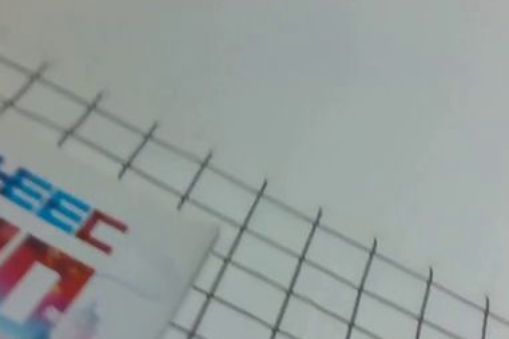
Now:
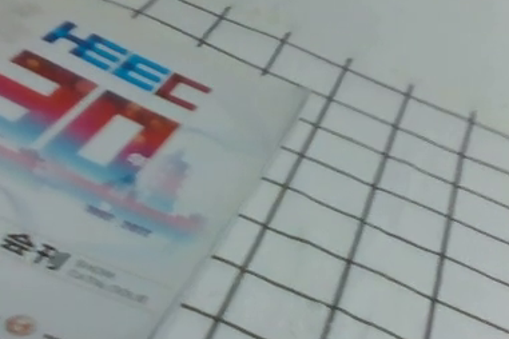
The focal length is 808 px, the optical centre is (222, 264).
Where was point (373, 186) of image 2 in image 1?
[274, 329]
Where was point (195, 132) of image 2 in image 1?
[109, 279]
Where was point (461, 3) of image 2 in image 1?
[368, 149]
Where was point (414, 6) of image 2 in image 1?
[327, 146]
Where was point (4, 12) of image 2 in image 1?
out of view
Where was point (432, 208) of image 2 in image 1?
out of view
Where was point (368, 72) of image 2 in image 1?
[281, 197]
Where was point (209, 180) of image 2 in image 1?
[120, 334]
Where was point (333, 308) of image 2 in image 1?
out of view
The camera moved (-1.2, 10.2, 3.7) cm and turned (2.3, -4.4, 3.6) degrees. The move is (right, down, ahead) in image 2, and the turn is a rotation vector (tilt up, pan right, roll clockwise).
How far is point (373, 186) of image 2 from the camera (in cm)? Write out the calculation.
Same point in image 1: (274, 329)
Lens distortion: small
Without the rotation = (274, 329) rotated by (-2.3, 4.4, -3.6) degrees = (342, 357)
Parallax in y = 357 - 186 = 171 px
Pixels from centre = 357 - 264 = 93 px
Depth = (focal length * move down - pixels from centre * move ahead) / parallax = (808 * 10.2 - 93 * 3.7) / 171 = (8241.6 - 344.1) / 171 = 7897.5 / 171 = 46.2 cm
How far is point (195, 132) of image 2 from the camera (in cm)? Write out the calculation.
Same point in image 1: (109, 279)
Lens distortion: small
Without the rotation = (109, 279) rotated by (-2.3, 4.4, -3.6) degrees = (174, 316)
Parallax in y = 316 - 132 = 184 px
Pixels from centre = 316 - 264 = 52 px
Depth = (focal length * move down - pixels from centre * move ahead) / parallax = (808 * 10.2 - 52 * 3.7) / 184 = (8241.6 - 192.4) / 184 = 8049.2 / 184 = 43.7 cm
